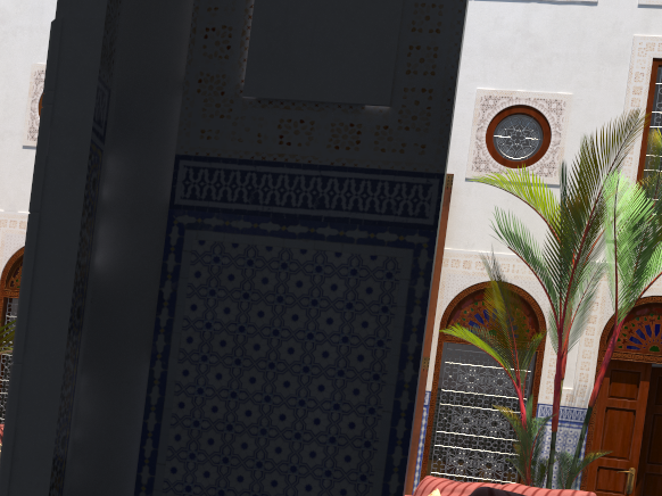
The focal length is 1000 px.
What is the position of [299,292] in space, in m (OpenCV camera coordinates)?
(-0.05, 0.08, 1.75)

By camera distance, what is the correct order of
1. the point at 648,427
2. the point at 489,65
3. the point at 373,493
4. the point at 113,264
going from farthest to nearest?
the point at 489,65, the point at 648,427, the point at 113,264, the point at 373,493

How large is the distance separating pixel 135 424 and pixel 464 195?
16.2ft

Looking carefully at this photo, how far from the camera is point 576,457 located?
5335mm

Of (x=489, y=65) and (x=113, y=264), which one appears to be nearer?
(x=113, y=264)

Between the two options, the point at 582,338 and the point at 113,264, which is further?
the point at 582,338

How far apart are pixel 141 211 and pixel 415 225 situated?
49cm

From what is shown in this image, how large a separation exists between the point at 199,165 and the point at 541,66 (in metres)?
5.13

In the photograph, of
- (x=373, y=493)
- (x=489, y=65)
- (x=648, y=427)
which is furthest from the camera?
(x=489, y=65)

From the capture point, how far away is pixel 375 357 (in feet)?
5.63

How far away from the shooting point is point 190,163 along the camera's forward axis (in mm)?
1821

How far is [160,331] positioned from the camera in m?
1.76

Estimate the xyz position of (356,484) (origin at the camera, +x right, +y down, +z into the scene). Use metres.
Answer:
(0.05, 0.40, 1.67)

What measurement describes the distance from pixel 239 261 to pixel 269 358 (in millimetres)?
180

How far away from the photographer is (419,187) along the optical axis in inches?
69.7

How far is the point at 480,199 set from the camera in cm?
650

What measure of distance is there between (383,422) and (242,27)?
73 centimetres

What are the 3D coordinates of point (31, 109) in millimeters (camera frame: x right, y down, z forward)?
(-2013, -916, 6921)

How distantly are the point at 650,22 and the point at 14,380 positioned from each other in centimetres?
587

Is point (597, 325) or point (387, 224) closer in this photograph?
point (387, 224)

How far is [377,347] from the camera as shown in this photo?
172 cm

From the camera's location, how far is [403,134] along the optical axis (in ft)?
5.89

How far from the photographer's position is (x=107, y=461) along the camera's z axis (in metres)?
1.73
